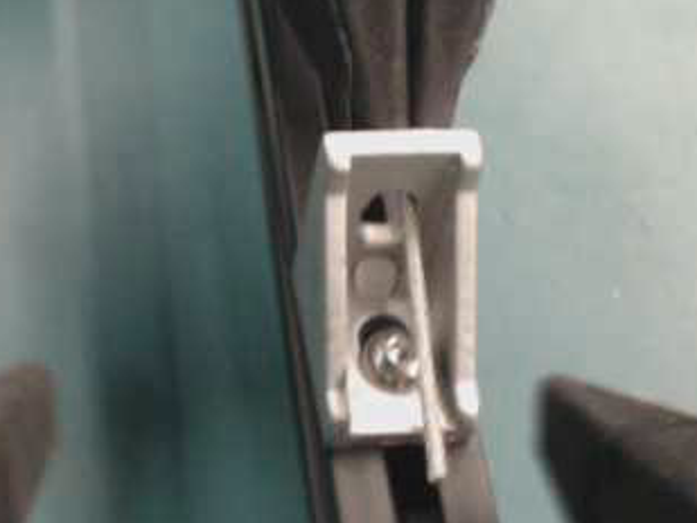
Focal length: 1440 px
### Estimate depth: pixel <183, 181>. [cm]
24.3 cm

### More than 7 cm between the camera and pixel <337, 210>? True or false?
true

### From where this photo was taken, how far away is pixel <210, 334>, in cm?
22.5 cm

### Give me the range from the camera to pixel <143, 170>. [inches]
9.6 in

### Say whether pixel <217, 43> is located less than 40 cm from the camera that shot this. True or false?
true

